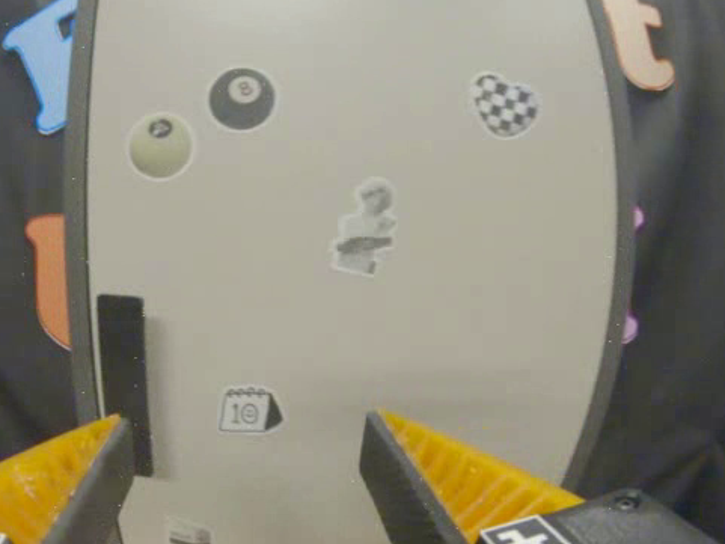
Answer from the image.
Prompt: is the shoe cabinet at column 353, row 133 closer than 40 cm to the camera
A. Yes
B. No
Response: A

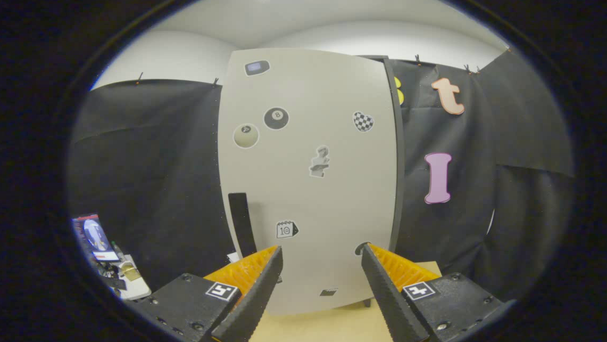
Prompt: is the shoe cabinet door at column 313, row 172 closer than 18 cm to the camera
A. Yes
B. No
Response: B

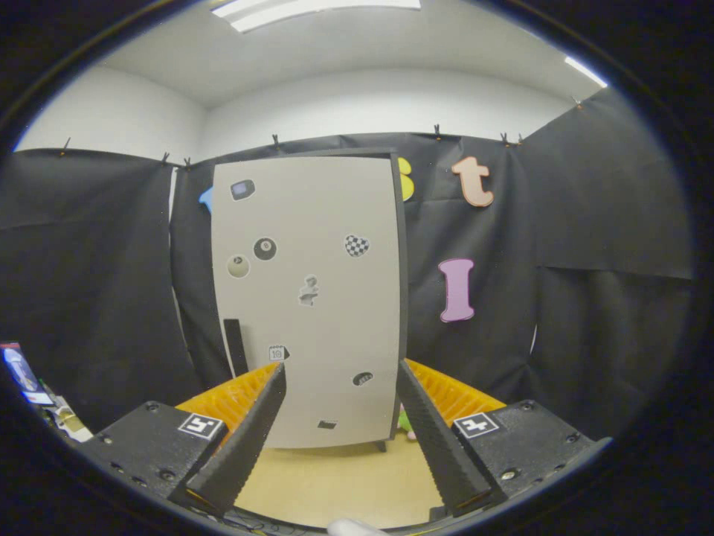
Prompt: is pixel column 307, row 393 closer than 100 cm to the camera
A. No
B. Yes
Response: B

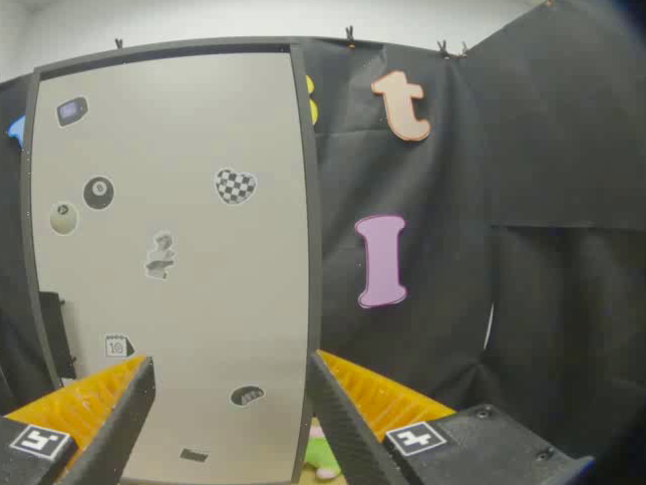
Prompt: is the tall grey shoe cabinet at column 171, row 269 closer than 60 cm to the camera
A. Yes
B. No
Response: A

